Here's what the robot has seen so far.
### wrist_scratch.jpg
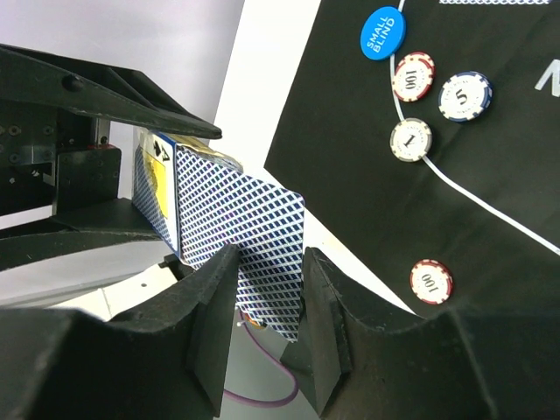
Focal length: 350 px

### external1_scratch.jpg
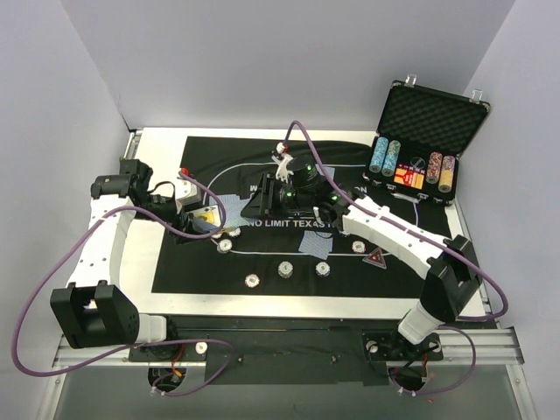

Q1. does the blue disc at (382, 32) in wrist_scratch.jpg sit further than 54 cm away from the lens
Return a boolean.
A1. false

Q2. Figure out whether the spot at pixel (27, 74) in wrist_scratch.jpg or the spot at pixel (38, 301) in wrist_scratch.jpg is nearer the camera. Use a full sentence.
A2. Between the spot at pixel (38, 301) in wrist_scratch.jpg and the spot at pixel (27, 74) in wrist_scratch.jpg, the lens is nearest to the spot at pixel (27, 74) in wrist_scratch.jpg.

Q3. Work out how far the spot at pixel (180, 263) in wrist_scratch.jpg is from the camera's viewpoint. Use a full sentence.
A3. Seen from the camera, the spot at pixel (180, 263) in wrist_scratch.jpg lies at a depth of 44.6 cm.

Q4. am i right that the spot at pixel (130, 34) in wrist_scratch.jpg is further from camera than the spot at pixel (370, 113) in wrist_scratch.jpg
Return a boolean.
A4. true

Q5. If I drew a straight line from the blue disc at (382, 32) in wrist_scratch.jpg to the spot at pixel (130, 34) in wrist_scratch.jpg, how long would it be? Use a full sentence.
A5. The direct distance between the blue disc at (382, 32) in wrist_scratch.jpg and the spot at pixel (130, 34) in wrist_scratch.jpg works out to 37.8 cm.

